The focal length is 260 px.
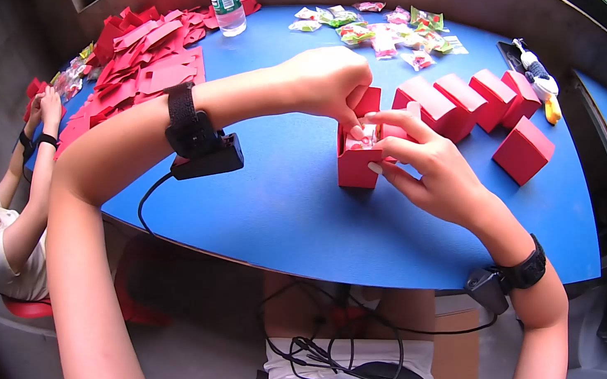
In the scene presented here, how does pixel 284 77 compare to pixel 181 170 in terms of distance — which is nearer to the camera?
pixel 284 77

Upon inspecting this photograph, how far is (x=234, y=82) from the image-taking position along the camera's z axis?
0.181 meters

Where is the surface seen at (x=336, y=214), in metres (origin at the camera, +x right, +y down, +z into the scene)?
(0.038, 0.029, 0.301)

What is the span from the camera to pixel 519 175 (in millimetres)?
263

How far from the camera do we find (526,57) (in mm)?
335

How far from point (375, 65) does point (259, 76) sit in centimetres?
29.5

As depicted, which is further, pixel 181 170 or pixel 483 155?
pixel 483 155

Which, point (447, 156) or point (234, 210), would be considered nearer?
point (447, 156)

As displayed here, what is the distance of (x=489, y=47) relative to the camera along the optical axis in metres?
0.402

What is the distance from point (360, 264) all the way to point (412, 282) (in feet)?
0.206

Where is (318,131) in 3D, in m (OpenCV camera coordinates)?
(0.020, -0.081, 0.351)

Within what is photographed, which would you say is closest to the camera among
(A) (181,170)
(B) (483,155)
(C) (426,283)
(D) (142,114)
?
(D) (142,114)

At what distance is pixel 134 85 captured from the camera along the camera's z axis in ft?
1.359

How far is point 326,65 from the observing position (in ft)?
0.658

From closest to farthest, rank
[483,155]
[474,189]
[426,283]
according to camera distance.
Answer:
[474,189]
[426,283]
[483,155]

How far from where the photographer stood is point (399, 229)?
0.281 meters

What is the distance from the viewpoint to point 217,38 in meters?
0.496

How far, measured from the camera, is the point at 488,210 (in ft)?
0.619

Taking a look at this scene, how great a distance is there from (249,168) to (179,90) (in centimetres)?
17.5

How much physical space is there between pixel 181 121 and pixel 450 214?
23.5 cm

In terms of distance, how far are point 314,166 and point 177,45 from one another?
462 mm

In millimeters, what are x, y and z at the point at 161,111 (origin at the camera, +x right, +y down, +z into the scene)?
(-110, -55, 166)

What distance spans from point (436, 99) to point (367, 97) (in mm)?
89
